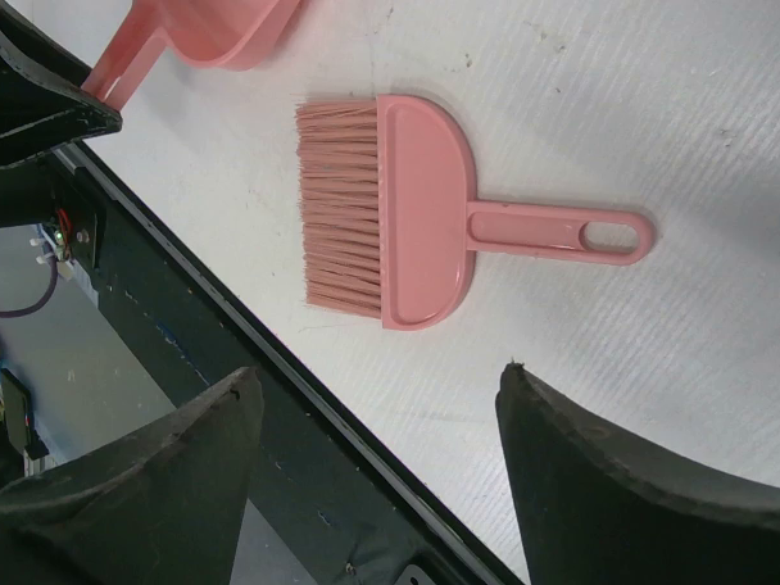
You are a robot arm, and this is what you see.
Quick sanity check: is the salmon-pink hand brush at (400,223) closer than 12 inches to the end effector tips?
yep

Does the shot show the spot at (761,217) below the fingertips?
nope

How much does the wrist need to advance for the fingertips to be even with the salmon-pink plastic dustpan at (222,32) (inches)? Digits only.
9.8

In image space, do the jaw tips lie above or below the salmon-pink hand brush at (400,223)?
below

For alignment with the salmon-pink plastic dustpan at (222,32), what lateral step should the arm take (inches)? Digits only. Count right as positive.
-3.7

